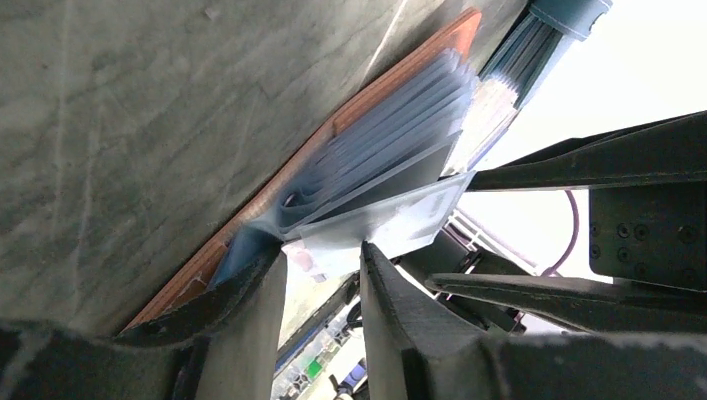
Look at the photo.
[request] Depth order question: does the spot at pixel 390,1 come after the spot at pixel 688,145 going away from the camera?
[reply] No
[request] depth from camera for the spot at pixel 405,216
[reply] Around 13.8 cm
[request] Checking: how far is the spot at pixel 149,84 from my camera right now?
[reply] Around 6.0 cm
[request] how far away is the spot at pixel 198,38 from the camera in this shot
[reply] Around 6.2 cm
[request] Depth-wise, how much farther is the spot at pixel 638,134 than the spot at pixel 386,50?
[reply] Around 2.1 cm
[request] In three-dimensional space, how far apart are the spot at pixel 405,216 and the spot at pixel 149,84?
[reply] Around 9.3 cm
